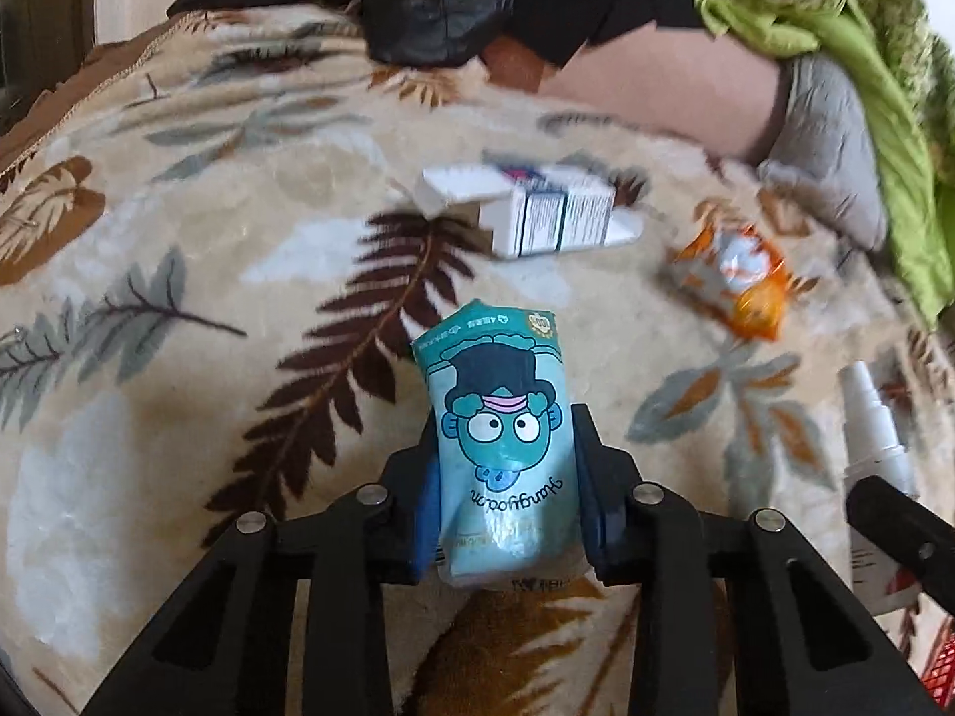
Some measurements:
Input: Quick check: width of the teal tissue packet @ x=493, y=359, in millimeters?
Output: About 35 mm
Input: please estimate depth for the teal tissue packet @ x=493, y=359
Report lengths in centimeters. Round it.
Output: About 11 cm
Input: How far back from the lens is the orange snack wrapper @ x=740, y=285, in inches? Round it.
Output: About 8 in
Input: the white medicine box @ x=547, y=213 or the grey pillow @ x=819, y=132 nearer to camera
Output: The white medicine box
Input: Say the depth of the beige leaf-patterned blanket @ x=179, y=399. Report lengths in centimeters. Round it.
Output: About 11 cm
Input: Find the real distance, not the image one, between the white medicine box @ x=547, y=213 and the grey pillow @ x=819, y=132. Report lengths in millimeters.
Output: About 542 mm
